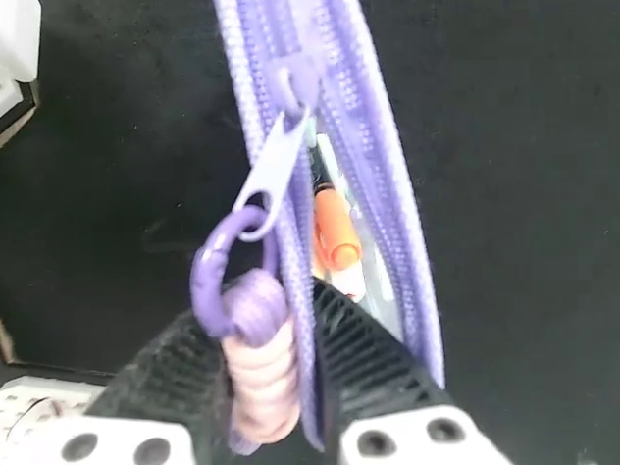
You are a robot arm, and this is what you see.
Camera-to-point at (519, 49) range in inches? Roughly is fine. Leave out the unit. 14
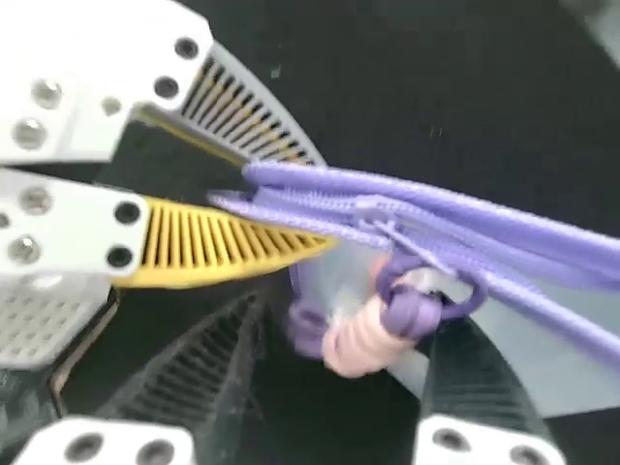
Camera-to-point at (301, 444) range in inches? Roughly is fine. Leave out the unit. 10
